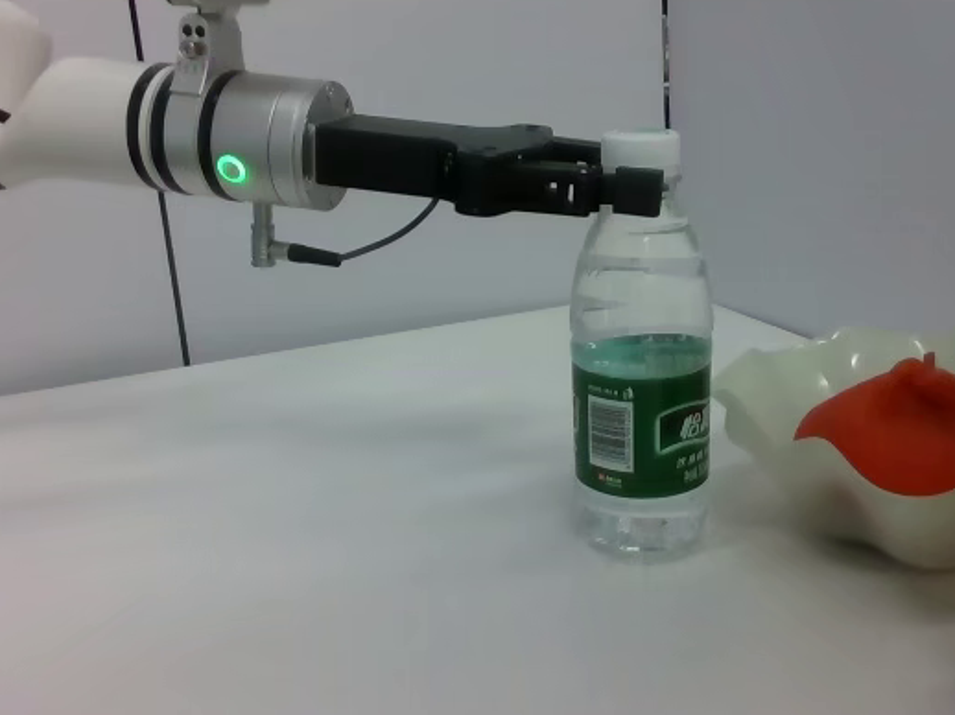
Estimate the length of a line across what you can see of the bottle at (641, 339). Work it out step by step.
Actual size ≈ 17.9 cm
Edges: (641, 131), (641, 555)
Apparent size = 555 − 131 = 424 px
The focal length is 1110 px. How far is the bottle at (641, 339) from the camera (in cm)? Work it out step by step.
Depth = focal length × actual size ÷ apparent size = 1110 × 17.9 ÷ 424 = 46.9 cm
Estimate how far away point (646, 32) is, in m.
0.901
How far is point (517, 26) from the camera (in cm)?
86.8
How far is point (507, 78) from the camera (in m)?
0.875
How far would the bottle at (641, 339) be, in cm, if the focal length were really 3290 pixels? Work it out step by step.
Depth = focal length × actual size ÷ apparent size = 3290 × 17.9 ÷ 424 = 138.9 cm
